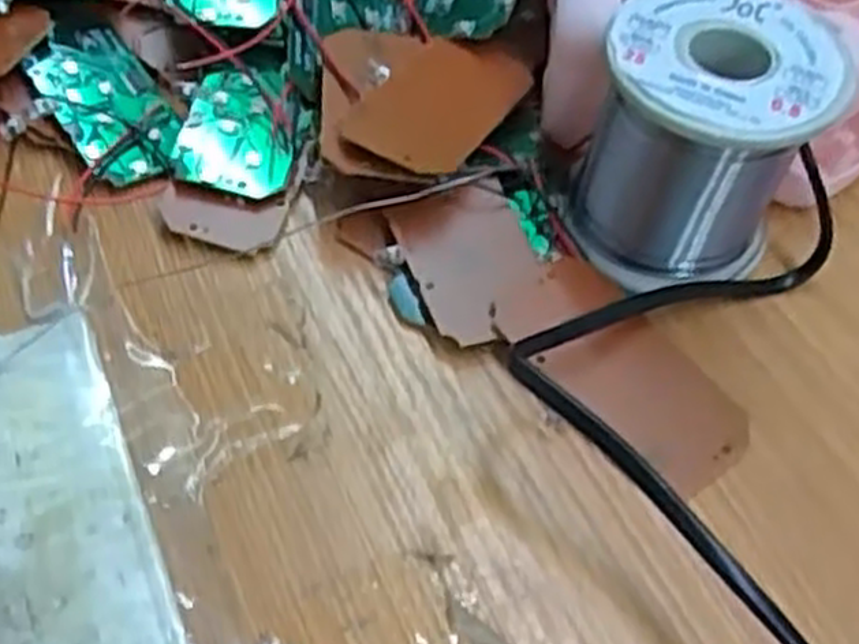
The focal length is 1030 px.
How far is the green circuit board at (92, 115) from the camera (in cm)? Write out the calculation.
Endpoints: (49, 33), (167, 174)
Real size ≈ 6.0 cm
Apparent size = √((167 - 49)² + (174 - 33)²) = 184 px
Distance from the camera = focal length · real size / apparent size = 1030 · 6.0 / 184 = 33.6 cm
